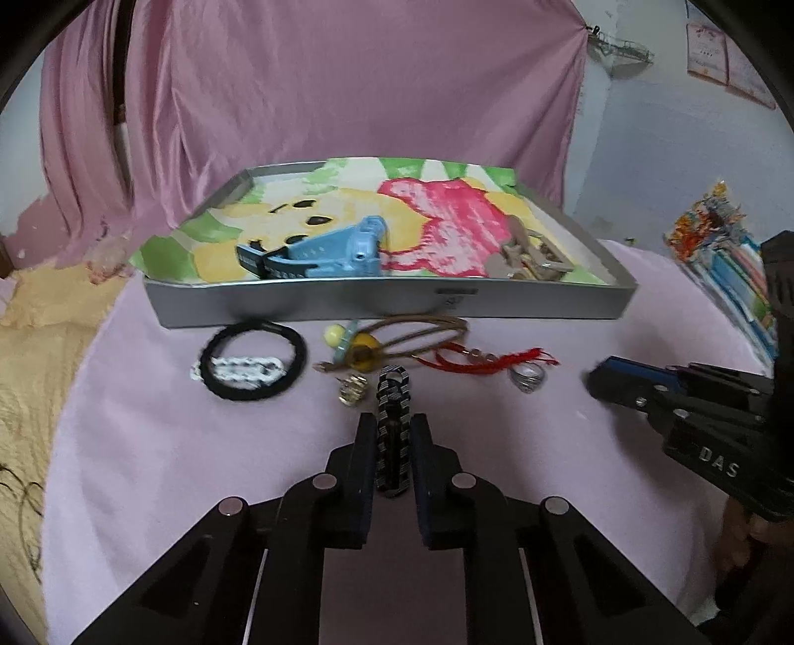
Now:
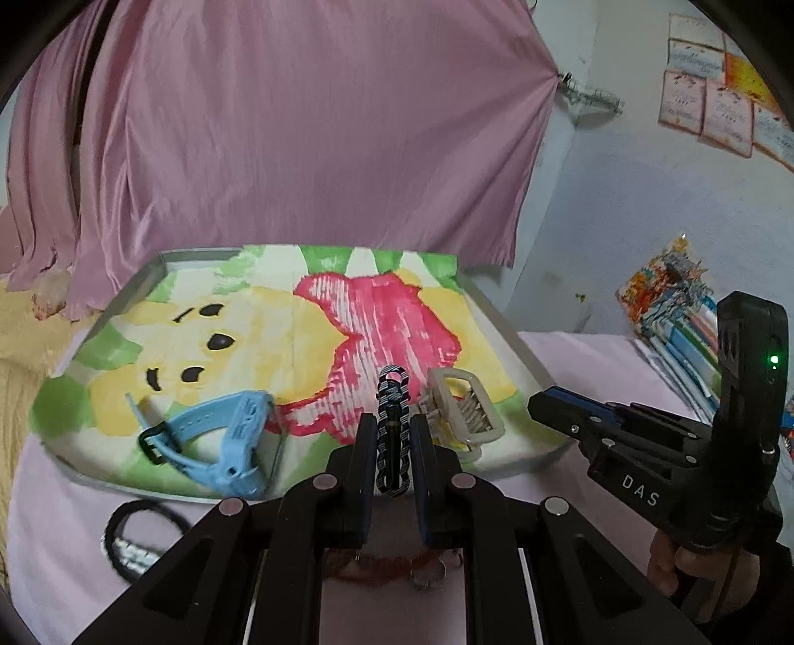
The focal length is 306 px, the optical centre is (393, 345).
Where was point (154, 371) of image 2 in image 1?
[257, 241]
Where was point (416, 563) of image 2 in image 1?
[517, 363]
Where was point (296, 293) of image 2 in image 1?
[379, 192]
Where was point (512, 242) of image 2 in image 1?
[561, 186]
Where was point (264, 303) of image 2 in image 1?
[353, 199]
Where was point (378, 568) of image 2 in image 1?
[485, 363]
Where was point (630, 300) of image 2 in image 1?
[677, 244]
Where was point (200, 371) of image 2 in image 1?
[303, 237]
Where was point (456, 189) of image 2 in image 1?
[503, 134]
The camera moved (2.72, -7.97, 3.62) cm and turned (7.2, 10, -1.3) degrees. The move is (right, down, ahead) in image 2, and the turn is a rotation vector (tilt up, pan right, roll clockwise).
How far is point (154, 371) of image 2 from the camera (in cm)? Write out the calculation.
Match in image 1: (257, 241)
Lens distortion: too large to triangulate
Depth ≈ 17.4 cm
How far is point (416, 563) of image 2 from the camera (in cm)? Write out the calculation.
Match in image 1: (517, 363)
Lens distortion: too large to triangulate
Depth ≈ 12.7 cm
